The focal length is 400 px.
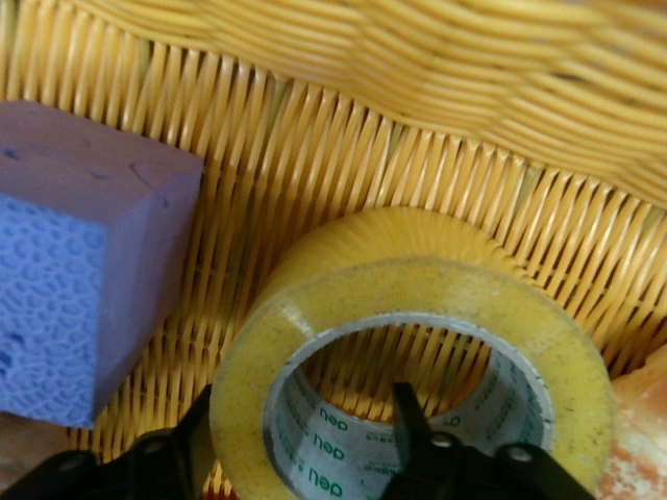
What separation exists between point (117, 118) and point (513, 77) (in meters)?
0.12

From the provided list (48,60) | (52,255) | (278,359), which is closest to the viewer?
(52,255)

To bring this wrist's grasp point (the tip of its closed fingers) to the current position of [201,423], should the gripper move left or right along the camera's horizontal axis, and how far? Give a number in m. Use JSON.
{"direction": "left", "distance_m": 0.032}

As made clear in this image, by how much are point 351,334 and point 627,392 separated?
96 millimetres

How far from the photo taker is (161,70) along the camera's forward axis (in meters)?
0.12

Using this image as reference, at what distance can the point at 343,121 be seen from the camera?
12.8cm

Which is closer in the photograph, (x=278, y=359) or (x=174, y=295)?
(x=278, y=359)

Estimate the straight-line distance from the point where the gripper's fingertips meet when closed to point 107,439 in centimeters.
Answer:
9.6

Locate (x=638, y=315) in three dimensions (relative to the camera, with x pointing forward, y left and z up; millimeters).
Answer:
(144, -110, -23)

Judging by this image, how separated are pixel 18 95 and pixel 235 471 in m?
0.14

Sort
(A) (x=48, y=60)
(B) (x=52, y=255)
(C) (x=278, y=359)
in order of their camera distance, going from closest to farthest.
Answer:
1. (B) (x=52, y=255)
2. (C) (x=278, y=359)
3. (A) (x=48, y=60)

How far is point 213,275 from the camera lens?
0.497 ft

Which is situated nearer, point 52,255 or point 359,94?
point 52,255

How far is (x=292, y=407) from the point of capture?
14.3 cm

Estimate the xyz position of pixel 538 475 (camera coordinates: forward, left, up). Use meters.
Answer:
(0.095, -0.048, -0.053)

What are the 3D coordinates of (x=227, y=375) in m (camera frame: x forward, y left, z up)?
(0.108, 0.029, -0.033)

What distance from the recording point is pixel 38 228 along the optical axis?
3.11 inches

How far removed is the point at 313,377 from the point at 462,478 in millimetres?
75

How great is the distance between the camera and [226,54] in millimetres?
121

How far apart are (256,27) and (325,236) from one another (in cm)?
5.9

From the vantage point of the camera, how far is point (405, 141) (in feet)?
0.42

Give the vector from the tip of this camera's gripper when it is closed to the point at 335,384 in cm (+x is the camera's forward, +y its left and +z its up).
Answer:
(0.1, -1.1, 0.5)

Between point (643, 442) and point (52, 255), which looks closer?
point (52, 255)

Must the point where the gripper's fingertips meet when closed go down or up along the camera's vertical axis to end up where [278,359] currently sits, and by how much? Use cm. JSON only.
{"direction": "up", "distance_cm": 3.2}

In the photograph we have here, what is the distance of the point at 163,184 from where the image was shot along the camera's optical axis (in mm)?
104

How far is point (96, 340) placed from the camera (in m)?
0.09

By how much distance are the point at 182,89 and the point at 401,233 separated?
83mm
